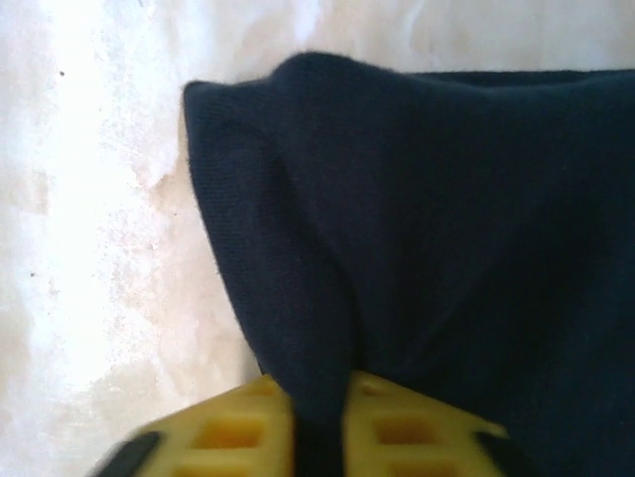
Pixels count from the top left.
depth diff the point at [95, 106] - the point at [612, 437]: -1.0 inches
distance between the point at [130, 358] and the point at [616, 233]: 4.9 inches
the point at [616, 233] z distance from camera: 3.9 inches
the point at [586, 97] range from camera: 3.5 inches
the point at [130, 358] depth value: 3.7 inches
